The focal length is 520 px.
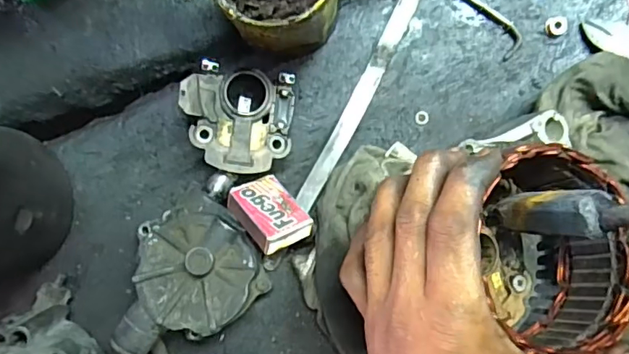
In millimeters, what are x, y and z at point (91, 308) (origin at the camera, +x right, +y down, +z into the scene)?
(-171, 101, 404)

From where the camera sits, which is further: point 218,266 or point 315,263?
point 315,263

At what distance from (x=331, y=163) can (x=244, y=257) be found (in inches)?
3.62

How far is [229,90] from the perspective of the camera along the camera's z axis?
0.36 m

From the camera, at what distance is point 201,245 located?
1.120 ft

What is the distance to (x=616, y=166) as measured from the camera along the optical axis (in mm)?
335

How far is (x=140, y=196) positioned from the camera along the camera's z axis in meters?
0.40

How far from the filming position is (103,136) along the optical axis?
0.40 metres

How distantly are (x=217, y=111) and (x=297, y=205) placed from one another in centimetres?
8.5

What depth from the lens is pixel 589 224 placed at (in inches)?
9.81

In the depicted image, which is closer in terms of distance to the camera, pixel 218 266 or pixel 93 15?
pixel 218 266

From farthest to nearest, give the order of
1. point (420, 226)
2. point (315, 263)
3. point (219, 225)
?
point (315, 263)
point (219, 225)
point (420, 226)

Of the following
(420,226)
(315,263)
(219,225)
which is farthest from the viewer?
(315,263)

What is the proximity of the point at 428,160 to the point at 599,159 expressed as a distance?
0.15 m

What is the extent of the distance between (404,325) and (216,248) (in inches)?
5.78

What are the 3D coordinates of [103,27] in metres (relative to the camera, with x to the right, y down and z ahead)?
(-0.154, -0.109, 0.390)

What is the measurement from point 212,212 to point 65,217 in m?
0.12

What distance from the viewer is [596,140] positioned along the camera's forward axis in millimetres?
341

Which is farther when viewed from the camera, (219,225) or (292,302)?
(292,302)

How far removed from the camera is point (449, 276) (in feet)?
0.74

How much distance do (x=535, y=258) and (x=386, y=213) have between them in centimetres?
13.2

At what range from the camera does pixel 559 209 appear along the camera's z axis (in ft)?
0.86

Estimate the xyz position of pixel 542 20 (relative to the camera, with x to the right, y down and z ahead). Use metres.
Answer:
(0.162, -0.111, 0.371)
